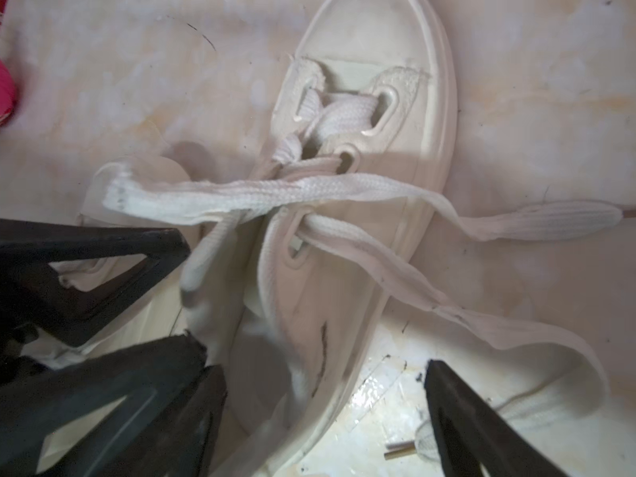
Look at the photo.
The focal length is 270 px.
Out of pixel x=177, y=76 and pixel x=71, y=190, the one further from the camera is pixel x=71, y=190.
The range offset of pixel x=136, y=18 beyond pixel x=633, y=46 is 0.142 m.
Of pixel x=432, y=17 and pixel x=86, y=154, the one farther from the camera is pixel x=86, y=154.
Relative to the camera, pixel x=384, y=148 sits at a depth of 0.118 m.
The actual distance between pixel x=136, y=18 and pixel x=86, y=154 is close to 0.140 m.
